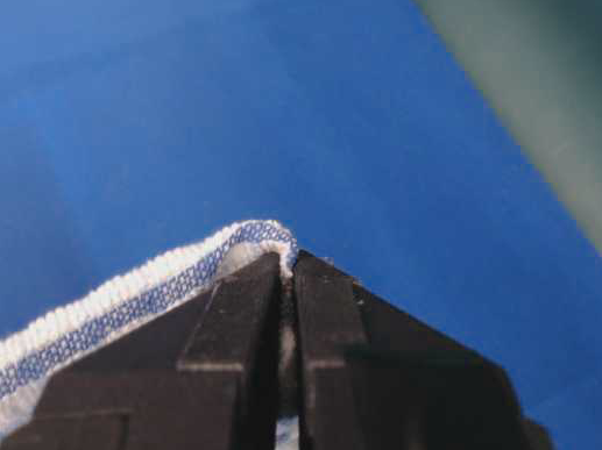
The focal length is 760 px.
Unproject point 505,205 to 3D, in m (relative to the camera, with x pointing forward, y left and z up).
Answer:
(0.371, -0.100, 0.010)

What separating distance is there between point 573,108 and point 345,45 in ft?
0.413

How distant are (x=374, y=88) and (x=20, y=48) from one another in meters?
0.192

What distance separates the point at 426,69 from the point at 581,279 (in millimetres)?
143

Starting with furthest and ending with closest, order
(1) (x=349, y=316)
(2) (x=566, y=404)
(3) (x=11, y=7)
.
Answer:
(3) (x=11, y=7), (2) (x=566, y=404), (1) (x=349, y=316)

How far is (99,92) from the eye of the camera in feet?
1.300

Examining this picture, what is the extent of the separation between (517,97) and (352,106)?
0.087m

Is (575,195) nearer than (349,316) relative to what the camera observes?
No

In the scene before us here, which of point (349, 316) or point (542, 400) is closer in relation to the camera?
point (349, 316)

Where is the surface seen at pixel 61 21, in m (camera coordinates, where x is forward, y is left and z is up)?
(0.423, 0.133, 0.113)

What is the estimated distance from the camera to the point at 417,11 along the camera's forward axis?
0.442 metres

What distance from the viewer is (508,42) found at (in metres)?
0.416

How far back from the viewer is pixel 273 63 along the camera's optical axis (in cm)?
41.4

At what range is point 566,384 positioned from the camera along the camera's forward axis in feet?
1.054

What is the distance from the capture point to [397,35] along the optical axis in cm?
43.0

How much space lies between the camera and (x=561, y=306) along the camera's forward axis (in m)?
0.342

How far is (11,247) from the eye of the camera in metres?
0.343

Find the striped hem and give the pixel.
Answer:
(100, 309)
